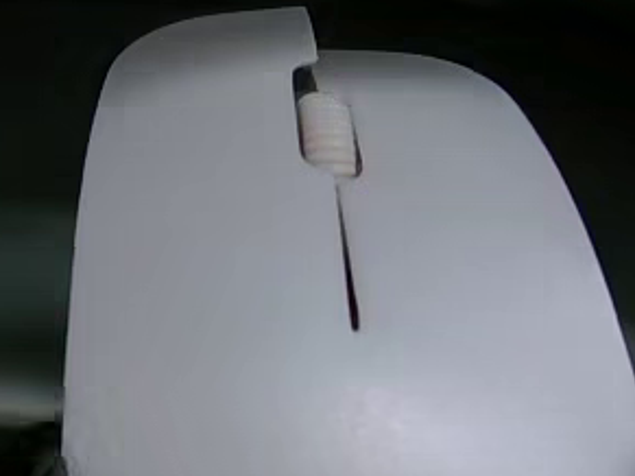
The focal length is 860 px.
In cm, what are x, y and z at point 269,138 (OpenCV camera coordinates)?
(-0.6, -1.1, 10.2)

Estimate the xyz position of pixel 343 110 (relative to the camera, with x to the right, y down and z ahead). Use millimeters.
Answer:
(3, -15, 107)

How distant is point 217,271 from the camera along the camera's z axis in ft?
0.293

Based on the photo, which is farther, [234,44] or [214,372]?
[234,44]

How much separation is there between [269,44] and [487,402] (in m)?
0.060

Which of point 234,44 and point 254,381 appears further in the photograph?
point 234,44

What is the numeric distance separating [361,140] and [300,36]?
0.025 meters

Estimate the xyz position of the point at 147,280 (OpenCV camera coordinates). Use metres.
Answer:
(-0.018, 0.005, 0.089)

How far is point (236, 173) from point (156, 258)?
0.56 inches

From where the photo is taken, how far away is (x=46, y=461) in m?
0.077

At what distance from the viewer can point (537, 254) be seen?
3.74 inches

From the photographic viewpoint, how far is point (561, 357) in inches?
3.41

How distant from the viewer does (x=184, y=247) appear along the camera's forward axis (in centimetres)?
9.1

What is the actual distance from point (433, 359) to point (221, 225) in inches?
1.05

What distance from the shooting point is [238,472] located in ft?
0.249

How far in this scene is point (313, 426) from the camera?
79mm

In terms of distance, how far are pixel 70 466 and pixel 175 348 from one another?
1.5 cm

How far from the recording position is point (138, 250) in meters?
0.092

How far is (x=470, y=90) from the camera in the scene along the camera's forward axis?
11.6 cm
